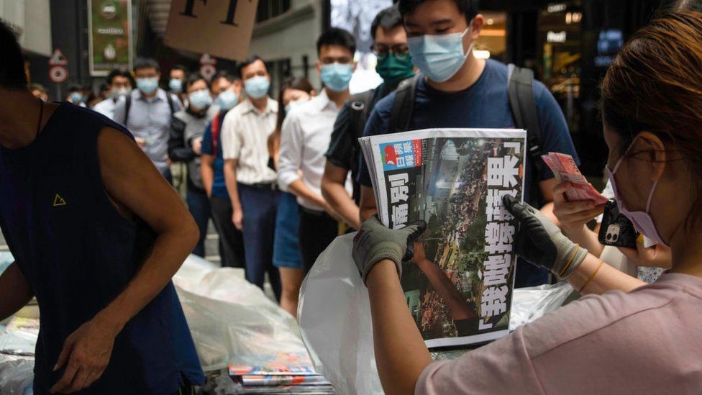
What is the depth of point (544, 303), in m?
2.125
